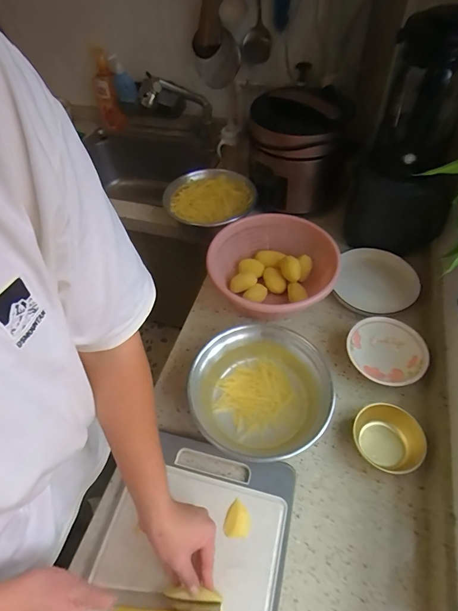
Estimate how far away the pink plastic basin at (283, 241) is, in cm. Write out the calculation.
Endpoints: (206, 264), (339, 264)
True size ≈ 30.8 cm
Size in pixels = 339 − 206 = 133 px
Focal length ≈ 360 px
Distance from the camera = focal length × true size ÷ size in pixels = 360 × 30.8 ÷ 133 = 83.4 cm
